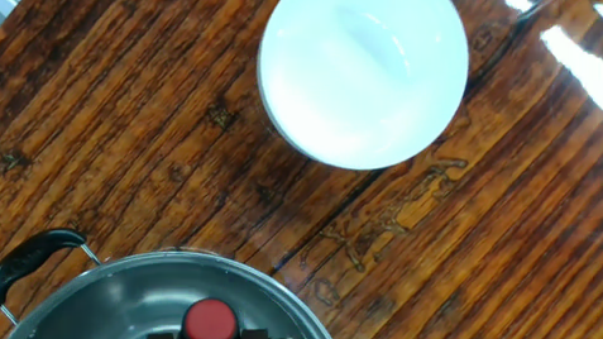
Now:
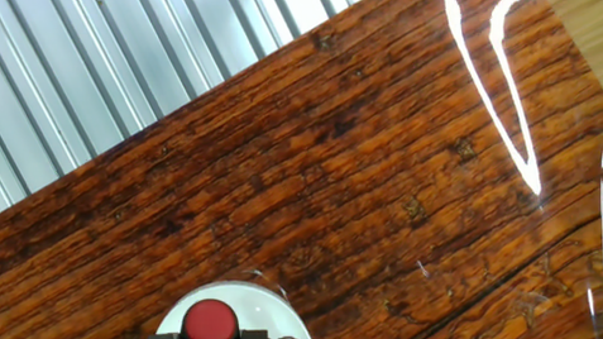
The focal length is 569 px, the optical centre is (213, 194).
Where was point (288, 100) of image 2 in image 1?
out of view
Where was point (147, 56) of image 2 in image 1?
out of view
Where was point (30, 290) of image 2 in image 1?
[80, 99]
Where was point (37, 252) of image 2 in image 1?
[71, 49]
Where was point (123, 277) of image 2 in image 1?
[184, 45]
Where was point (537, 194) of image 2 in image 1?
out of view
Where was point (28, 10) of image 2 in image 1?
out of view
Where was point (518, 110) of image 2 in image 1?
out of view
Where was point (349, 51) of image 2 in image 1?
out of view
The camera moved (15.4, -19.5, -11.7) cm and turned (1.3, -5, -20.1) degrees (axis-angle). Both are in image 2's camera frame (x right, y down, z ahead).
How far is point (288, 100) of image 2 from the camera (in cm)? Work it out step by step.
Same point in image 1: out of view, so can't triangulate
Estimated depth: about 57.9 cm
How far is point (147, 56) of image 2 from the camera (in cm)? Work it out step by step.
Same point in image 1: out of view, so can't triangulate
Estimated depth: about 58.3 cm
